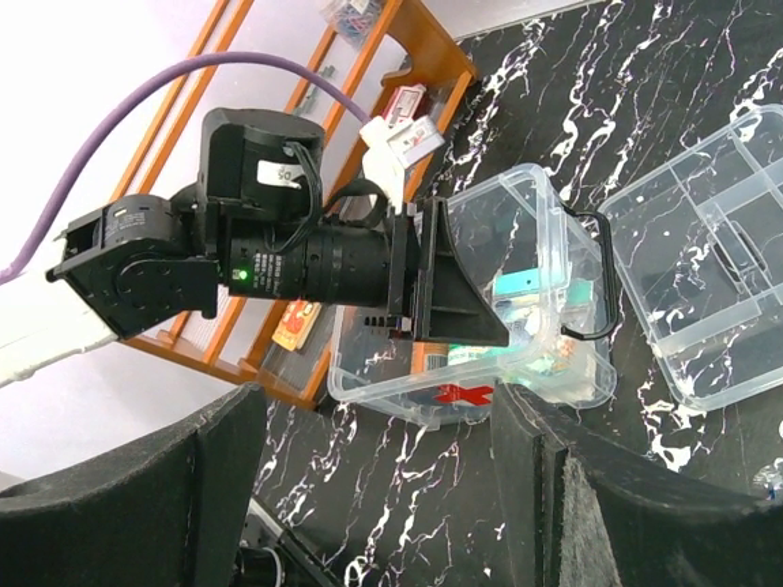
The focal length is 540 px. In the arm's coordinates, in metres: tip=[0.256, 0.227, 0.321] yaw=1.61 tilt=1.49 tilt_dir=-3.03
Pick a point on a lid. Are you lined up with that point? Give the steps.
Lid: at (727, 234)
Spot straight below the gripper: (708, 549)
Offset right in the picture ≈ 0.082 m
Offset up in the picture ≈ 0.212 m
Picture right, in the arm's axes = (cos(yaw), sin(yaw)) = (cos(1.61), sin(1.61)) = (-0.039, 0.999)
Picture up, in the arm's axes = (-sin(yaw), cos(yaw)) = (-0.999, -0.039)
Move = offset right × picture right + offset up × picture up = 0.082 × (-0.039, 0.999) + 0.212 × (-0.999, -0.039) = (-0.215, 0.074) m
Goal = tip + move = (0.256, 0.227) + (-0.215, 0.074) = (0.041, 0.301) m
Distance to move = √((-0.215)² + 0.074²) = 0.227 m
Lined up (within 0.02 m)? 0.227 ≥ 0.02, so no
